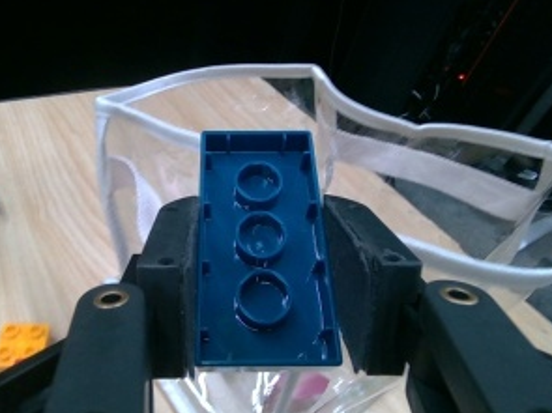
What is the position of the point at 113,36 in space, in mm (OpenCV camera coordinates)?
(-562, -589, 1336)

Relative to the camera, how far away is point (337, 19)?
155.0 centimetres

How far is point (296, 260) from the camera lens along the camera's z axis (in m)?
0.09

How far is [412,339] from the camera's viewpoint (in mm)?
72

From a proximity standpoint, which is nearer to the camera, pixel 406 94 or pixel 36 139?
pixel 36 139

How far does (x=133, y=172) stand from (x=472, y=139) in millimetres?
223

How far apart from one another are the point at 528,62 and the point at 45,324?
70.21 inches

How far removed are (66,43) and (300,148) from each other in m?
1.44

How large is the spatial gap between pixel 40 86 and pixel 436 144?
4.592 ft

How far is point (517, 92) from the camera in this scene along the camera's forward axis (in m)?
1.52

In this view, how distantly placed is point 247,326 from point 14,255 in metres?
0.33

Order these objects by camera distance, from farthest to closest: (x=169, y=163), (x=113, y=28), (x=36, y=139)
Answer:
(x=113, y=28), (x=36, y=139), (x=169, y=163)

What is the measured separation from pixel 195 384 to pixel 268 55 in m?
1.56

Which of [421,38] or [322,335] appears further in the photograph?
[421,38]

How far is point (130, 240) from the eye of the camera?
272 millimetres

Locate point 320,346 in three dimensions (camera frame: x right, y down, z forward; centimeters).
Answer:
(0.9, 2.9, 8.5)

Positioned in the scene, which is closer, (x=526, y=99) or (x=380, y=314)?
(x=380, y=314)

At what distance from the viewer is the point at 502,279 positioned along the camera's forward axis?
172 mm

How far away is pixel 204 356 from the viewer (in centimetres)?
8.1

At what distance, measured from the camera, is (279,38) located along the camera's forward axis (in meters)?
1.58

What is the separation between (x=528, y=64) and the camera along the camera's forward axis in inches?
61.59

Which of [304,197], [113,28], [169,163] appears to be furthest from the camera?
[113,28]

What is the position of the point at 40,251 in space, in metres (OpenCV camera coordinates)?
(-0.210, 0.040, 0.340)
